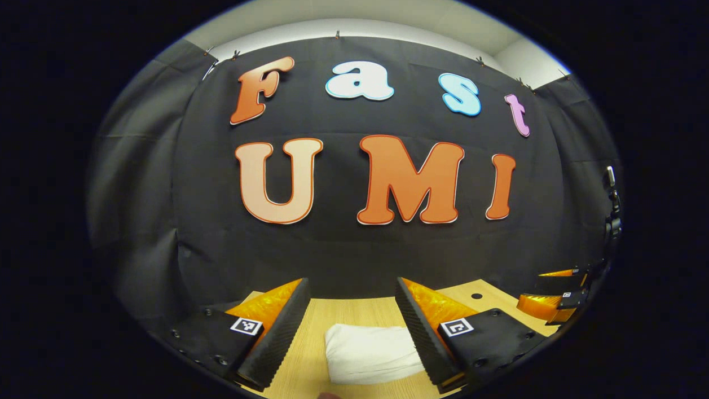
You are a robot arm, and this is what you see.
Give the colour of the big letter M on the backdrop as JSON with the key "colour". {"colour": "orange"}
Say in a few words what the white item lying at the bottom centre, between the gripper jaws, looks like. a folded white cloth
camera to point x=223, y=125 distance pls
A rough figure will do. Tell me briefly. It's about 452 millimetres away.
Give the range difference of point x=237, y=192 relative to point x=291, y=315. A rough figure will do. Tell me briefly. It's 406 millimetres deeper.
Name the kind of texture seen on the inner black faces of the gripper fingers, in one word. Ridged
